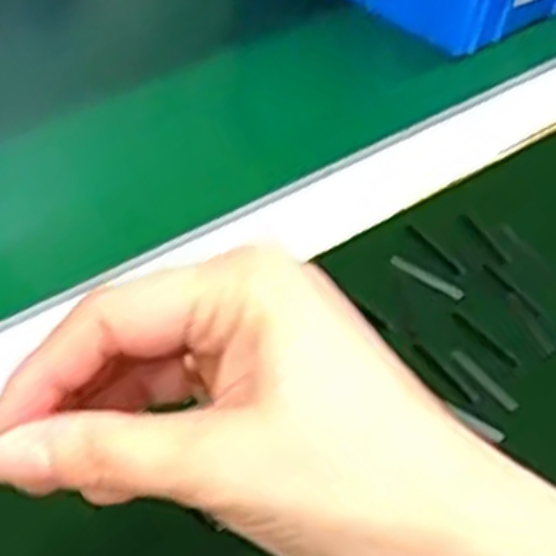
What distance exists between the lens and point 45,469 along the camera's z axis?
10.02 inches

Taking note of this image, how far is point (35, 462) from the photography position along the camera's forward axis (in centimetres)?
25.4

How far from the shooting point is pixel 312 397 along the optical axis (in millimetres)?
243

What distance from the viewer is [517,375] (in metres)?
0.460

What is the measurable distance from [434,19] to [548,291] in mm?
222

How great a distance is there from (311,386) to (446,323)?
23.7 cm

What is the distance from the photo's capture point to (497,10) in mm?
654

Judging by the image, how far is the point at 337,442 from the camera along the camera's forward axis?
0.791 feet

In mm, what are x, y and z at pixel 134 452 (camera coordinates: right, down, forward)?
(-33, 40, 248)

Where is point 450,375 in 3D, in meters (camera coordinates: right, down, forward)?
(0.069, 0.039, 0.451)

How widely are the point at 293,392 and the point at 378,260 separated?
0.839ft

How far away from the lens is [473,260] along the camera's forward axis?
0.504m

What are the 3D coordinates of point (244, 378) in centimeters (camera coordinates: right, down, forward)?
(-0.8, 2.3, 25.1)

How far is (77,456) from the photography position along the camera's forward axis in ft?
0.829

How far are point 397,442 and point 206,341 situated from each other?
50 mm

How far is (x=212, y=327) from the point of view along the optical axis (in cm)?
25.7
